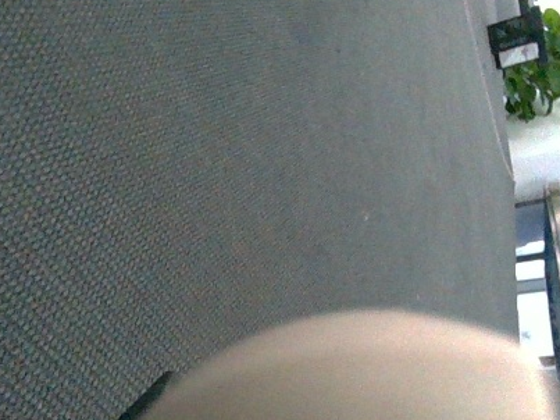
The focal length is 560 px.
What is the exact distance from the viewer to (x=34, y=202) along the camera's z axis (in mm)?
116

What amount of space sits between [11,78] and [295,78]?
158mm

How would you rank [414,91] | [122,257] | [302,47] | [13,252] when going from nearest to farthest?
[13,252], [122,257], [302,47], [414,91]

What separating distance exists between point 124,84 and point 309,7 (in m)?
0.168

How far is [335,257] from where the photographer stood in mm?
260

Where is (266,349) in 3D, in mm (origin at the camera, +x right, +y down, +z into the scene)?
(-3, 26, 102)

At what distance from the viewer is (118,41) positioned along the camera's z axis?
153 millimetres

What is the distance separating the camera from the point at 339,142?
0.975ft

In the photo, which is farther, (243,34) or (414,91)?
(414,91)

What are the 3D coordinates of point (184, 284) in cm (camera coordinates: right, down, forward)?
(-2.7, 2.1, 15.6)

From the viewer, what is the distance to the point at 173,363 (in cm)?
14.5

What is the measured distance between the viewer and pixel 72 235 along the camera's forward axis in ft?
0.406

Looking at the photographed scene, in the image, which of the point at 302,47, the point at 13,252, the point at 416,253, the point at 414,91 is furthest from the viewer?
the point at 414,91

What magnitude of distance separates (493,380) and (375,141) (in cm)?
29.8

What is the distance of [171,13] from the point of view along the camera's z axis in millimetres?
180

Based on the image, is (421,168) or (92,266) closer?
(92,266)

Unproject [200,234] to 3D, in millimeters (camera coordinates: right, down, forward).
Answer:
(-24, 8, 168)

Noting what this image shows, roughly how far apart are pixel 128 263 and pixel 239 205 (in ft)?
0.203

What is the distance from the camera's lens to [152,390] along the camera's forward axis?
0.108 meters

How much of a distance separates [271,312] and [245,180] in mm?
48

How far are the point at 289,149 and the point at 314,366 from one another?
172mm

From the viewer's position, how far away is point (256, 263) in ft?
0.638

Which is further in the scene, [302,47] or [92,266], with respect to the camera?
[302,47]
